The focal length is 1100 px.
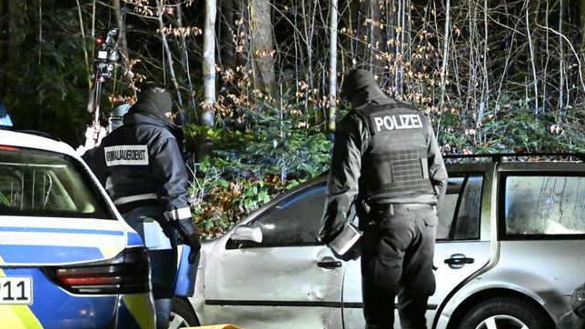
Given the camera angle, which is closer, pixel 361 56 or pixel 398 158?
pixel 398 158

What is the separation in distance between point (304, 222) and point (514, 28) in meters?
8.77

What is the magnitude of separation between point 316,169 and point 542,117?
9.84 ft

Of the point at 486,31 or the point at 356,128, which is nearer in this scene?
the point at 356,128

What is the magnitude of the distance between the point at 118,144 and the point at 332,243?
1.55 metres

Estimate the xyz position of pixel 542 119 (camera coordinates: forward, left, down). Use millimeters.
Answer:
(13704, -3068, -549)

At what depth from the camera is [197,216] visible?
493 inches

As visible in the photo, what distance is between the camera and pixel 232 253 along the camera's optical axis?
7.46 m

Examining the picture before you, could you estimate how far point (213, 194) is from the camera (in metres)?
12.9

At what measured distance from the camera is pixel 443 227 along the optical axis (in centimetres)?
701

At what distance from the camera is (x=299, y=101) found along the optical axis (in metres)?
14.4

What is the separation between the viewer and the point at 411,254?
6340mm

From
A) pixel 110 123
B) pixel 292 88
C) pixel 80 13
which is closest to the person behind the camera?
pixel 110 123

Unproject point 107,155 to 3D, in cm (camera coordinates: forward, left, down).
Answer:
(689, 117, -6)

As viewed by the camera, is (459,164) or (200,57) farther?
(200,57)

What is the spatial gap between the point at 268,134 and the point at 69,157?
7955mm

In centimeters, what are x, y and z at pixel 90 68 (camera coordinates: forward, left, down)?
(1837, 341, -162)

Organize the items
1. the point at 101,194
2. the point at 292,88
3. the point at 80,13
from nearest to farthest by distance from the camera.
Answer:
the point at 101,194
the point at 292,88
the point at 80,13

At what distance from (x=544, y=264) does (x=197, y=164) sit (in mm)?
7373

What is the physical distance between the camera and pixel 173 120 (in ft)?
48.9

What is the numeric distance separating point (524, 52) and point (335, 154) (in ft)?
32.1

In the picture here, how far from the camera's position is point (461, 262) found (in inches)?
264

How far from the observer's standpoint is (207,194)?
42.5ft
